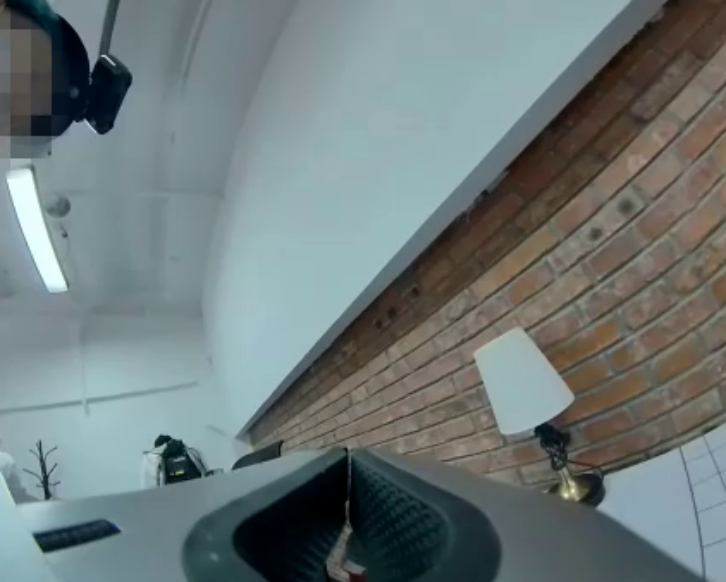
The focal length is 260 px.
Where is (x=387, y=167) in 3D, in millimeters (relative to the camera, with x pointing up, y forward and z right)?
(330, 677, 68)

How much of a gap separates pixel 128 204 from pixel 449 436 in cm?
262.9

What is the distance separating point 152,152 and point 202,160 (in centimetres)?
37.5

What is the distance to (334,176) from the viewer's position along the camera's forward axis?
2.798 ft

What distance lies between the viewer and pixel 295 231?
105.5cm

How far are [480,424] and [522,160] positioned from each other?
0.672 meters

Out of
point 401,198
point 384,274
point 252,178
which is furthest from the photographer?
point 252,178

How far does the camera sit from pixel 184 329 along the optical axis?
2.824m

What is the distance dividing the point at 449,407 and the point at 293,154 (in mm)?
1150

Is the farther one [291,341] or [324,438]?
[324,438]

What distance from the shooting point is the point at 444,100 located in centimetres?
53.9

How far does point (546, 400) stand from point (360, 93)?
951 mm

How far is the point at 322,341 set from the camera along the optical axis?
3.208ft

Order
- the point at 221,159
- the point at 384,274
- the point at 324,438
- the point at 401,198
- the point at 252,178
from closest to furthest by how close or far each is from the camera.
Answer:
the point at 401,198, the point at 384,274, the point at 324,438, the point at 252,178, the point at 221,159

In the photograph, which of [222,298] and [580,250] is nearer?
[580,250]

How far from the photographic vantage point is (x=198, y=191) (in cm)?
190.0

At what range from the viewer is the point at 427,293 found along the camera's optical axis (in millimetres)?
763

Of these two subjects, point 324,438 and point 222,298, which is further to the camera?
point 222,298

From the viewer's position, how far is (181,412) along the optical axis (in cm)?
226.7

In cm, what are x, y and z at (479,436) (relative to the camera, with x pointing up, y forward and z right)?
(-39.0, 61.8, 32.5)

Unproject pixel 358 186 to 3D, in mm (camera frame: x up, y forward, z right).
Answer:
(311, 763, -11)

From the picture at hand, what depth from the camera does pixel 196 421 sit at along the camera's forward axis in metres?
2.311

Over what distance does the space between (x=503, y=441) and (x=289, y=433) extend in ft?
4.592
